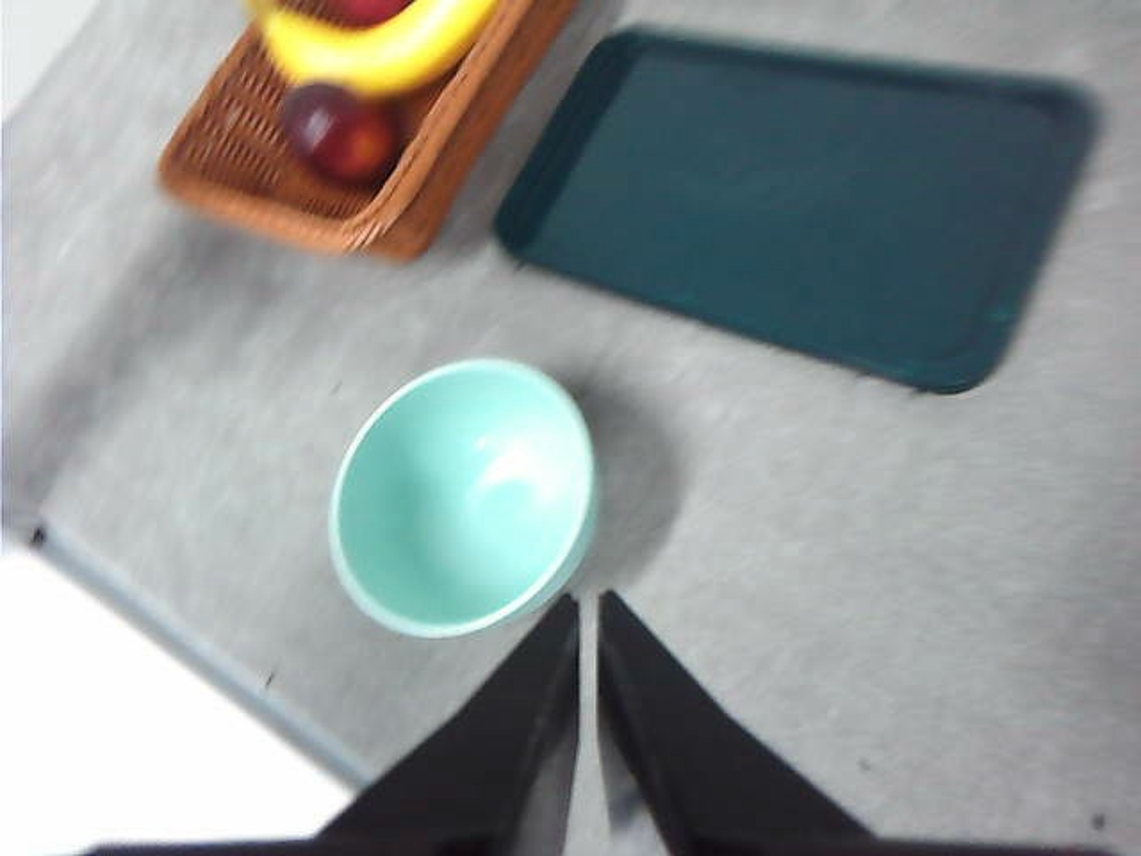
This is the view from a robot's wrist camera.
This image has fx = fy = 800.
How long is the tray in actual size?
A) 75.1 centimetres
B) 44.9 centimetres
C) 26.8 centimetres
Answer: C) 26.8 centimetres
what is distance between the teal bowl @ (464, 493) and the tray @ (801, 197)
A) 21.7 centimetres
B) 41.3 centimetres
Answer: A) 21.7 centimetres
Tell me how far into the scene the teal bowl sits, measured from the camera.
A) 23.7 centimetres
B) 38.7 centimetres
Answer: B) 38.7 centimetres
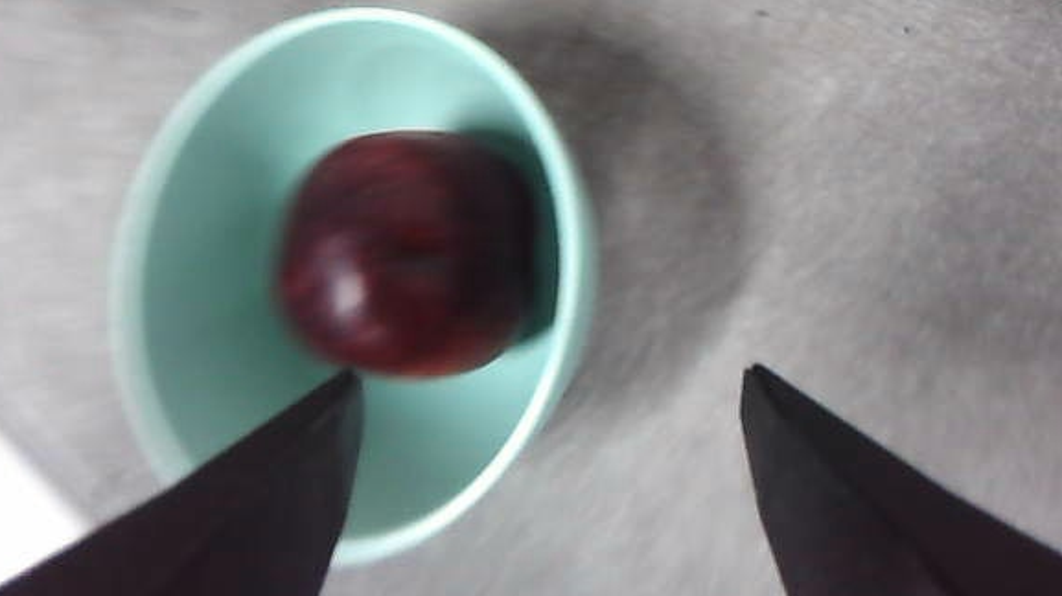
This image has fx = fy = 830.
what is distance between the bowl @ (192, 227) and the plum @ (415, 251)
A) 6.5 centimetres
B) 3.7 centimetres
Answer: A) 6.5 centimetres
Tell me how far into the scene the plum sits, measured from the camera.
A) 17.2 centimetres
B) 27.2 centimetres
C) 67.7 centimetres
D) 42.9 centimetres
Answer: A) 17.2 centimetres
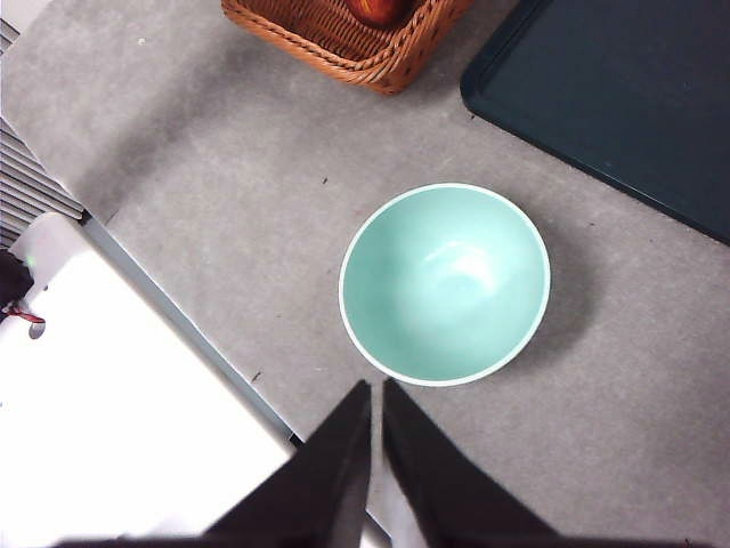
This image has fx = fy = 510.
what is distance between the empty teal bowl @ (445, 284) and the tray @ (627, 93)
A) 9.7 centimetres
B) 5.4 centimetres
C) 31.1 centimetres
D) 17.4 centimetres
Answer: D) 17.4 centimetres
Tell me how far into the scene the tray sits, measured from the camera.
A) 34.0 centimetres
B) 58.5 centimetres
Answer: A) 34.0 centimetres
